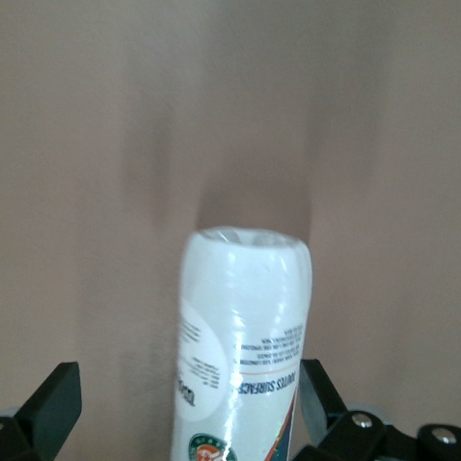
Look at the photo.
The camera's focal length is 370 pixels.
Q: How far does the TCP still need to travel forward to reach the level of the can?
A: 0.031 m
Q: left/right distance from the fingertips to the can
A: Right 0.028 m
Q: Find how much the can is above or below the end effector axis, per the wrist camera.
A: Up 0.011 m
